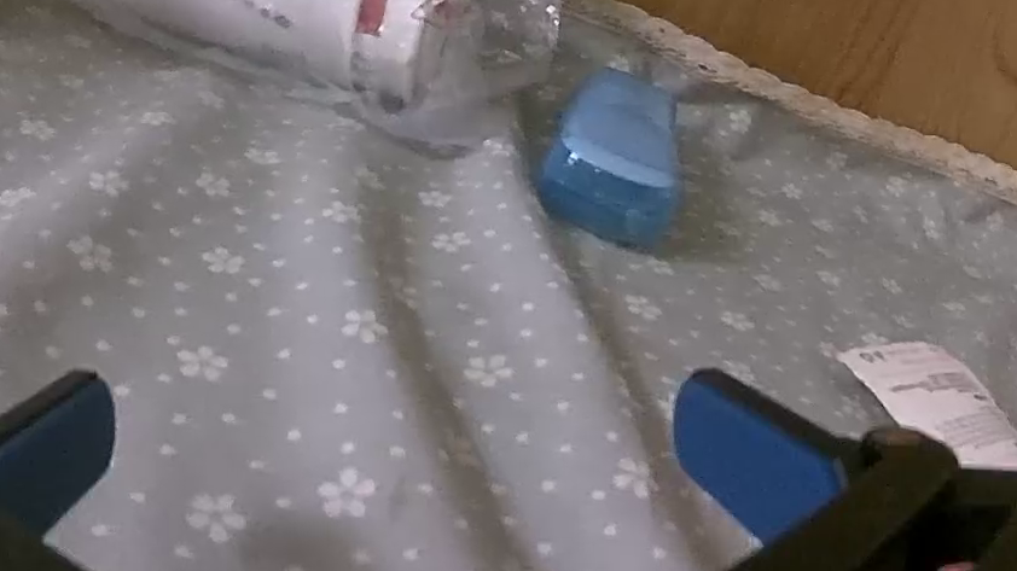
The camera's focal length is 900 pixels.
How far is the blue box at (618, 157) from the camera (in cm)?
33.1
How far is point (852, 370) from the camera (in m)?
0.278
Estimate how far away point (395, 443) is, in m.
0.188
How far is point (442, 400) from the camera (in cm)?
21.3
